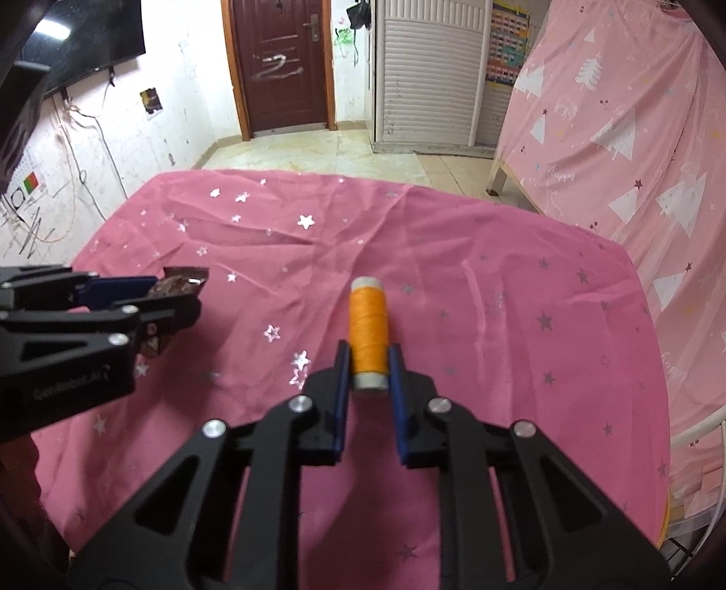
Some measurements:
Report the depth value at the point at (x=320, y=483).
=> About 0.095 meters.
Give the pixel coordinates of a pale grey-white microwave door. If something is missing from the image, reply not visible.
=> not visible
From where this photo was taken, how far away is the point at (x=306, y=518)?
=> About 0.084 meters.
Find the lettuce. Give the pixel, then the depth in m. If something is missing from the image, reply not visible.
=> not visible
